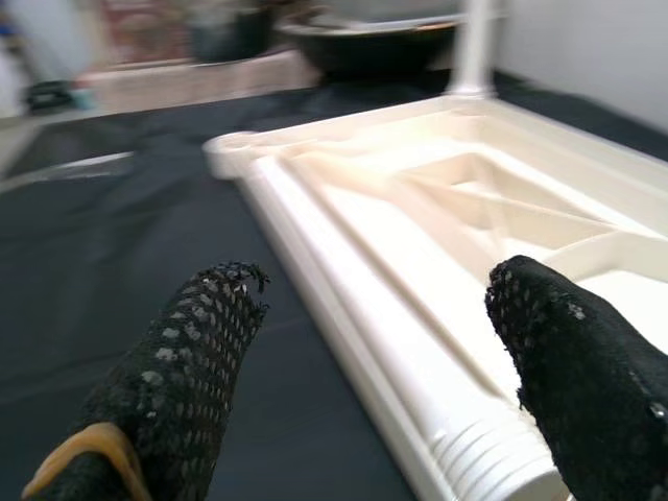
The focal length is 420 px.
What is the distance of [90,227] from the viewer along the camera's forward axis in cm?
41.5

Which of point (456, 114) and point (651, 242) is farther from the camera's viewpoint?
point (456, 114)

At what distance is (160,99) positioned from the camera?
39.63 inches

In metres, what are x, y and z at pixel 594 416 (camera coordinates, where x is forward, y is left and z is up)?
(0.065, -0.040, -0.027)

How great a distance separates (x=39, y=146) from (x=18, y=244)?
0.278 meters

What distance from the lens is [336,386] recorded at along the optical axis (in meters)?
0.252

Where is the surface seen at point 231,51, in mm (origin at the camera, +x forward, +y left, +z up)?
(994, 245, 455)

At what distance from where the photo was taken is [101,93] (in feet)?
3.203

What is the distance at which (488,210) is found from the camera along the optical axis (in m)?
0.375

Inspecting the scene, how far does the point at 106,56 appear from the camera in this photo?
97.8 cm

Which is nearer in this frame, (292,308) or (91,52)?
(292,308)

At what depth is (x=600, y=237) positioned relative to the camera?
304 millimetres

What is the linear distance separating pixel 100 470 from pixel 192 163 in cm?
50.7

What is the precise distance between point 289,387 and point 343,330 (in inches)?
1.90

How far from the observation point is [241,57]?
3.309 feet

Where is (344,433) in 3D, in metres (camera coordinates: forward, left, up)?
(0.227, -0.005, -0.103)

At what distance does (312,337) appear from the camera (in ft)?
0.926

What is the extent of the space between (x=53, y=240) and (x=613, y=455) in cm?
45.8

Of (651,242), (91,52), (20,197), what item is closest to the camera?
(651,242)

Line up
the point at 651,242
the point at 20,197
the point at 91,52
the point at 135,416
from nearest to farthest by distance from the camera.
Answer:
the point at 135,416, the point at 651,242, the point at 20,197, the point at 91,52

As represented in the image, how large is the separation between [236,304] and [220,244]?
30.0 cm

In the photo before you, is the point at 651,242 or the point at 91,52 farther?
the point at 91,52

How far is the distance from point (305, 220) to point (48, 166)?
409mm
